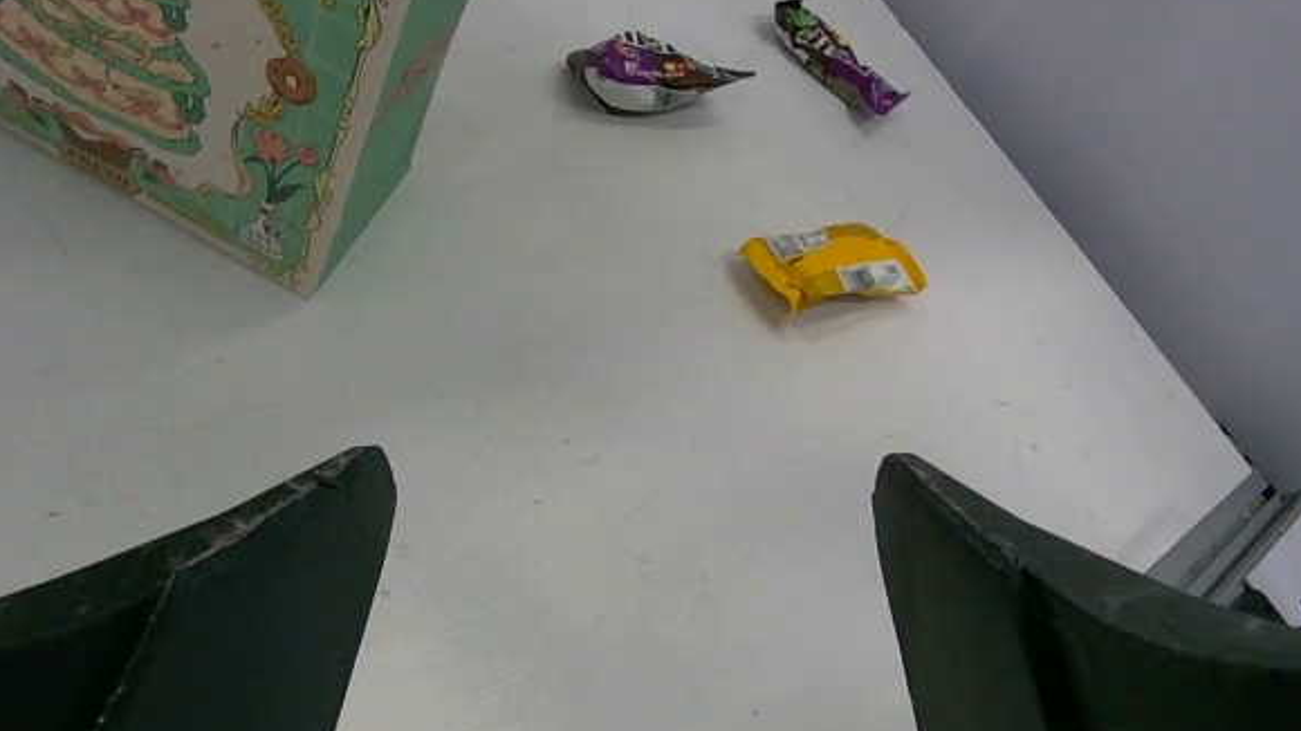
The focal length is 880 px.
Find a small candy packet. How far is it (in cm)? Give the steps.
Pixel: (804, 32)
Edge pixels: (774, 6), (891, 111)
Span in the image = √((891 - 774)² + (111 - 6)²) = 157 px
Real span ≈ 12.6 cm
Distance from the camera = focal length · real span / span in the image = 880 · 12.6 / 157 = 70.6 cm
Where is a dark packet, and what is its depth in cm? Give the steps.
Pixel: (635, 72)
Edge pixels: (648, 37), (675, 105)
Span in the image = √((675 - 648)² + (105 - 37)²) = 73 px
Real span ≈ 4.7 cm
Distance from the camera = focal length · real span / span in the image = 880 · 4.7 / 73 = 56.7 cm
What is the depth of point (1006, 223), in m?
0.731
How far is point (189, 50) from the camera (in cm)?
31.8
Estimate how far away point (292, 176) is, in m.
0.356
